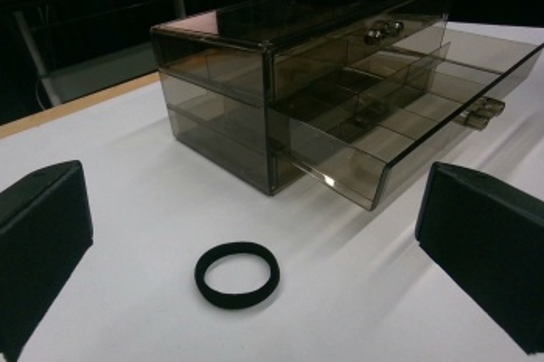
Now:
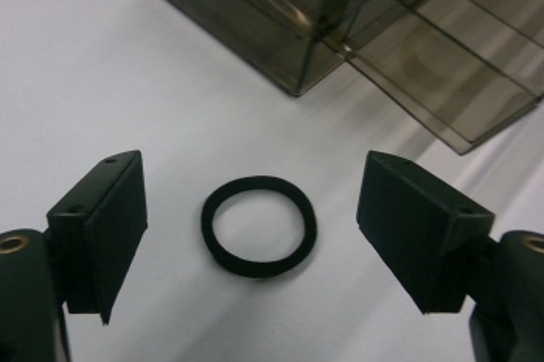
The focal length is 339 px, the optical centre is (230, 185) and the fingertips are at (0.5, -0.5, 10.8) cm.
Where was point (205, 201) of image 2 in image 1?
[199, 258]
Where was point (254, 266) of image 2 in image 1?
[230, 297]
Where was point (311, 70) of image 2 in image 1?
[278, 176]
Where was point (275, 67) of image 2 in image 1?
[255, 177]
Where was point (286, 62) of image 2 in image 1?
[260, 173]
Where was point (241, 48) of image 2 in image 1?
[234, 169]
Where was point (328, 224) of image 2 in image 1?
[291, 274]
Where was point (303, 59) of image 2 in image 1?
[267, 168]
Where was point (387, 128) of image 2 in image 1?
[339, 211]
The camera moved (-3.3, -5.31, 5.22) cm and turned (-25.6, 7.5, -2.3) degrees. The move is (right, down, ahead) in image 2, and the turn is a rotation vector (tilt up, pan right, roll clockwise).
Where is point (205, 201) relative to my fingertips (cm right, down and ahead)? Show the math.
In image 1: (199, 258)
Lens distortion: small
Without the rotation = (199, 258) rotated by (25.6, -7.5, 2.3) degrees = (153, 101)
Parallax in y = 101 − 201 = -100 px
Pixels from centre = 101 − 185 = -84 px
Depth = (focal length × move down − pixels from centre × move ahead) ÷ parallax = (339 × (-5.31) − (-84) × 5.22) ÷ (-100) = (-1800.09 − (-438.48)) ÷ (-100) = -1361.61 ÷ (-100) = 13.6 cm
Right of the camera = (x − centre x) × depth ÷ focal length = (205 − 230) × 13.6 ÷ 339 = -1.0 cm
Down from the camera = (y − centre y) × depth ÷ focal length = (201 − 185) × 13.6 ÷ 339 = 0.6 cm
Offset = (right, down, depth) − fingertips = (-1.0, 0.6, 13.6) − (0.5, -0.5, 10.8) = (-1.5, 1.1, 2.8) cm
Is that point where the fingertips would close? no
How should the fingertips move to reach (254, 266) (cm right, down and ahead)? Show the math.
In image 1: (230, 297)
Lens distortion: small
Without the rotation = (230, 297) rotated by (25.6, -7.5, 2.3) degrees = (184, 141)
Parallax in y = 141 − 266 = -125 px
Pixels from centre = 141 − 185 = -44 px
Depth = (focal length × move down − pixels from centre × move ahead) ÷ parallax = (339 × (-5.31) − (-44) × 5.22) ÷ (-125) = (-1800.09 − (-229.68)) ÷ (-125) = -1570.41 ÷ (-125) = 12.6 cm
Right of the camera = (x − centre x) × depth ÷ focal length = (254 − 230) × 12.6 ÷ 339 = 0.9 cm
Down from the camera = (y − centre y) × depth ÷ focal length = (266 − 185) × 12.6 ÷ 339 = 3.0 cm
Offset = (right, down, depth) − fingertips = (0.9, 3.0, 12.6) − (0.5, -0.5, 10.8) = (0.4, 3.5, 1.8) cm
Is that point where the fingertips would close? no
